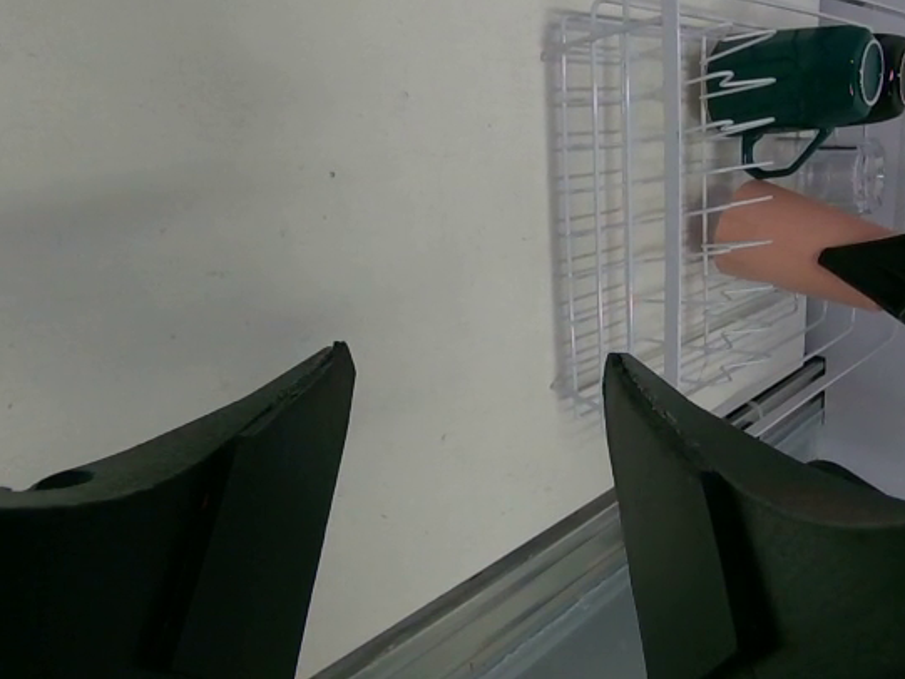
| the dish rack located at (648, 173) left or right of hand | right |
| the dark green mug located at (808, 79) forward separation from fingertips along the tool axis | 342 mm |
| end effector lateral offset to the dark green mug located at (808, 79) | right: 226 mm |
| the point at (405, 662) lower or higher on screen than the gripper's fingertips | lower |
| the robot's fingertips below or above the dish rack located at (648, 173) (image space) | below |
